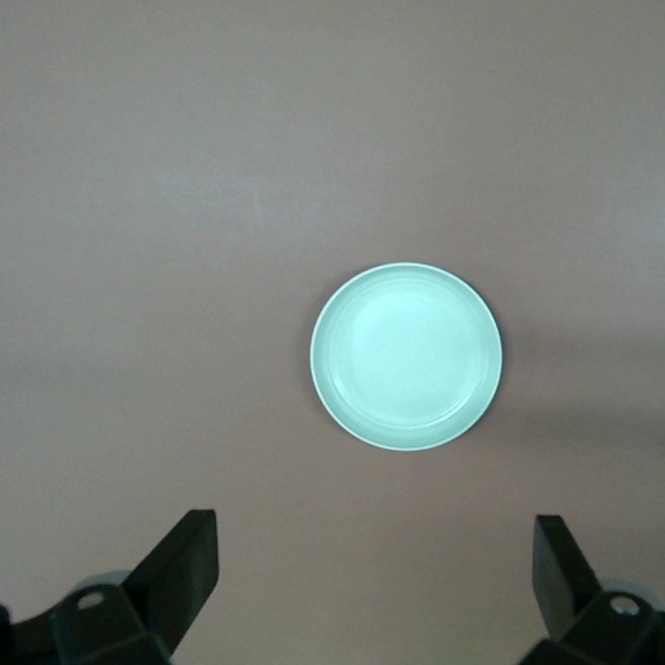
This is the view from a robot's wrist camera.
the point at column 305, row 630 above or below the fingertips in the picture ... below
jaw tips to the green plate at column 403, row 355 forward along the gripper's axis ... 420mm
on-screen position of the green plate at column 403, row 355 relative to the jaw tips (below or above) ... above
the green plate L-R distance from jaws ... right 3mm
